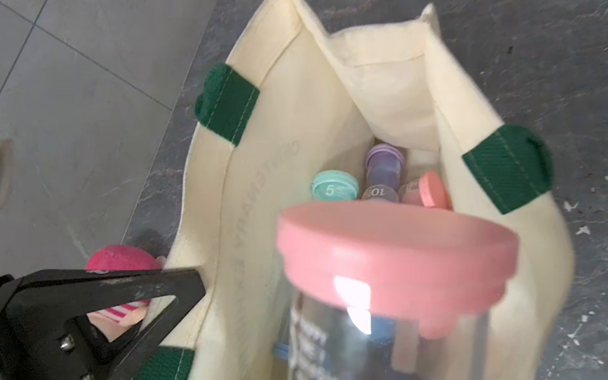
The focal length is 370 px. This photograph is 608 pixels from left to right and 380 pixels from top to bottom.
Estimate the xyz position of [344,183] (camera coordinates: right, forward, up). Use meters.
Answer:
(0.038, 0.337, 0.005)

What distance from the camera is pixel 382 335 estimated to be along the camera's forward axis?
0.067 metres

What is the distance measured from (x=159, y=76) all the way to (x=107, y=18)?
0.102 metres

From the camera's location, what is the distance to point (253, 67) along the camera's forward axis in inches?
9.91

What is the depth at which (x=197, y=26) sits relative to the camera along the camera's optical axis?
73.3 cm

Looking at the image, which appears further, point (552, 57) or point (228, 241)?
point (552, 57)

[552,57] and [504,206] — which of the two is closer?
[504,206]

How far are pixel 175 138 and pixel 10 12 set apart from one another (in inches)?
9.06

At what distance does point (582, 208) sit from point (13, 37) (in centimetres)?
69.7

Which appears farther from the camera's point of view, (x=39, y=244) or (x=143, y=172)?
(x=143, y=172)

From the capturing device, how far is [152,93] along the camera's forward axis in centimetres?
69.3

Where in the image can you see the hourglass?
(398,254)

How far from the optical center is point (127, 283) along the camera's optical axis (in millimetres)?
210

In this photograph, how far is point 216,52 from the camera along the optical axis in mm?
657

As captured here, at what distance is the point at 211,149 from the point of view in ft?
0.809

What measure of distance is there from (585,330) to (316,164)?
273mm

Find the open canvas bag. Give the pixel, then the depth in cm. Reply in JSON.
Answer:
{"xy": [232, 212], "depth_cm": 26.5}

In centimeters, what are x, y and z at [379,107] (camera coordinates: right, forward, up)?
(6.2, 29.4, 6.2)

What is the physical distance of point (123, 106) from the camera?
66.4cm
